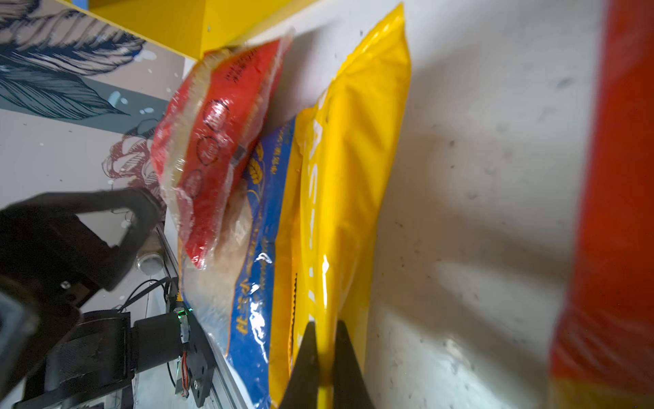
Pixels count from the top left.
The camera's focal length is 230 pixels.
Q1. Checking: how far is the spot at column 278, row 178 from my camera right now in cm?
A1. 14.7 centimetres

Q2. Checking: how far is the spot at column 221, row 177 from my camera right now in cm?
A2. 17.5 centimetres

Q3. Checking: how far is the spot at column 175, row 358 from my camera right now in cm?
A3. 33.5 centimetres

